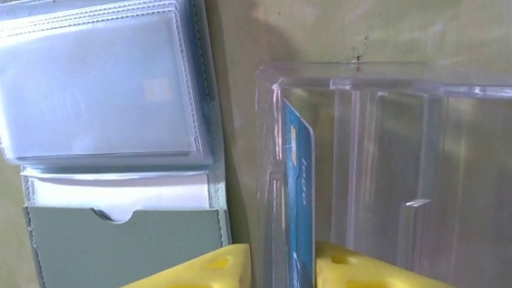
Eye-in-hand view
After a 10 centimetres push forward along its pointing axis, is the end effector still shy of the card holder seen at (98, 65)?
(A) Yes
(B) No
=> B
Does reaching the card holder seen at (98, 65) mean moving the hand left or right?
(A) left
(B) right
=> A
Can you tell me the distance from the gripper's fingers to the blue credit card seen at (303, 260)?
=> 1.0 centimetres.
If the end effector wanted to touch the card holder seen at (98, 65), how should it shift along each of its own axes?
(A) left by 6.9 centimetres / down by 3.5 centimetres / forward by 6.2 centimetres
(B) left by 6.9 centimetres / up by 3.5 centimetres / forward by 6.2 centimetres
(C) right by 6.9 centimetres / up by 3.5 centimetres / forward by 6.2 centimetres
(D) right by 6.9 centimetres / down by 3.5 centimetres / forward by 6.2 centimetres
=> B
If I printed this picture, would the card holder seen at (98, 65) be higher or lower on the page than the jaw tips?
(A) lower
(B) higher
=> B
